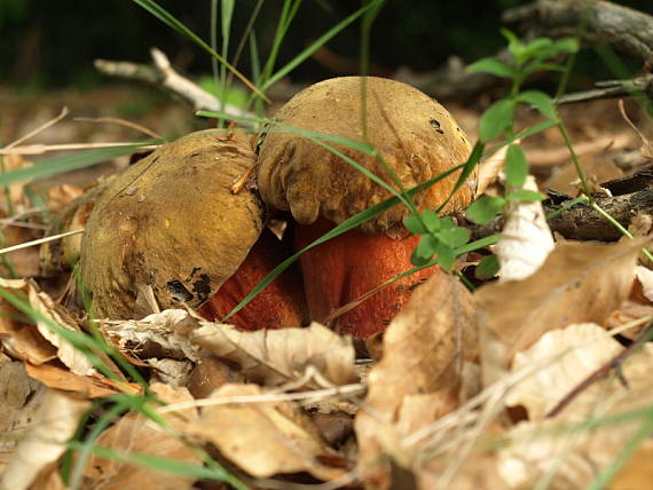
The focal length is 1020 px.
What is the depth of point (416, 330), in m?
0.322
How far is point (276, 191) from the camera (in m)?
0.397
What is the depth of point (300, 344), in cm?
32.8
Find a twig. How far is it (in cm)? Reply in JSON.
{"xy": [267, 398], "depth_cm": 30.9}
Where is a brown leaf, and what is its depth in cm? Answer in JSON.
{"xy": [417, 370], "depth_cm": 31.5}
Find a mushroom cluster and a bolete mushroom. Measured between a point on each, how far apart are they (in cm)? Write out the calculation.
Mushroom cluster: at (298, 176), depth ~ 38.6 cm
Bolete mushroom: at (354, 191), depth ~ 37.9 cm
Offset in the image plane ~ 2.2 cm
Depth offset = 38.6 - 37.9 = 0.7 cm
Total distance = sqrt(offset in the image plane**2 + depth offset**2) = sqrt(2.2**2 + 0.7**2) = 2.3 cm
